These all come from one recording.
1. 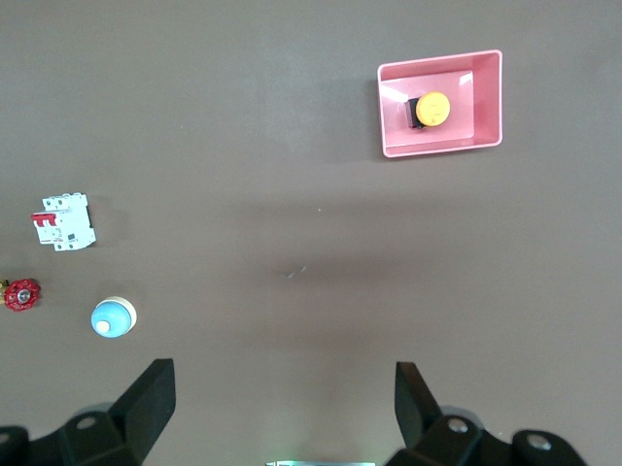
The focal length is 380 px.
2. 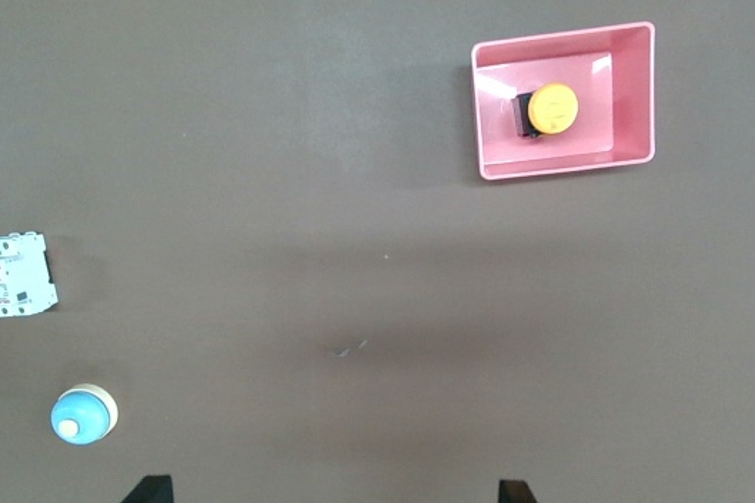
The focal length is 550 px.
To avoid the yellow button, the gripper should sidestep left.
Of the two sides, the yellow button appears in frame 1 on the right.
